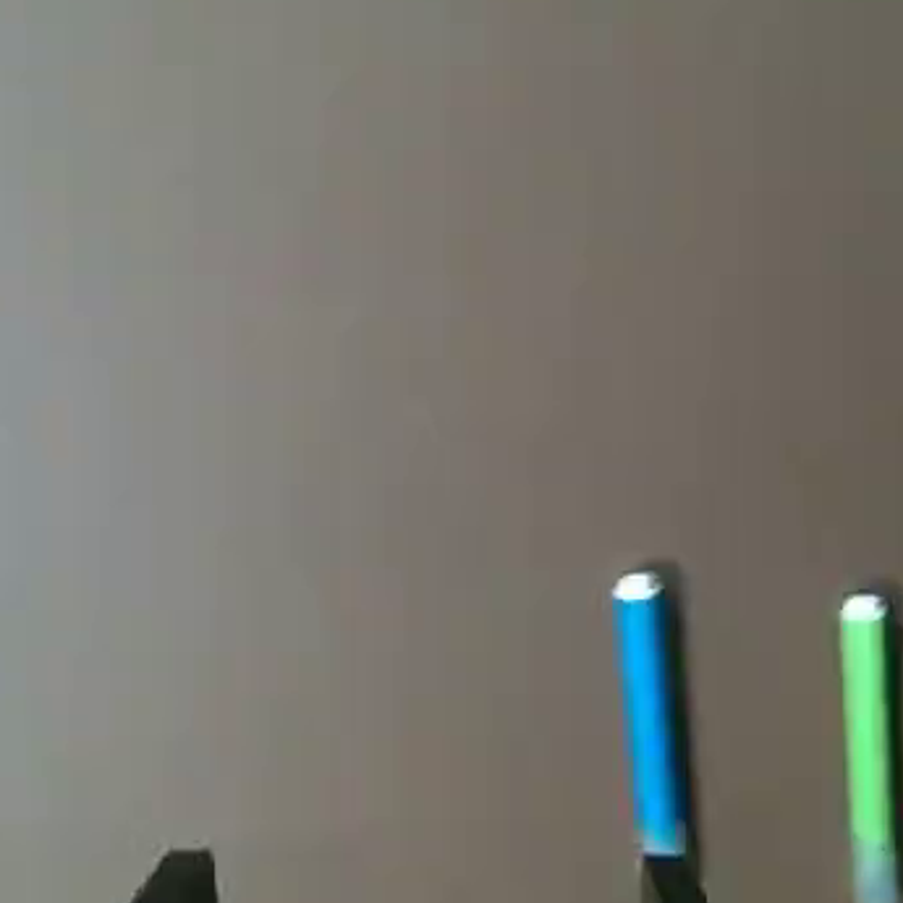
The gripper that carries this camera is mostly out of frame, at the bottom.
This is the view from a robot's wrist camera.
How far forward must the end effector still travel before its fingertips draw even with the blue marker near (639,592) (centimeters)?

20.5

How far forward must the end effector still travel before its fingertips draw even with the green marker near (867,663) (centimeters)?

21.1

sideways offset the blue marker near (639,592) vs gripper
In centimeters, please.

6.0 to the right

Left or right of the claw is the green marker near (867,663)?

right

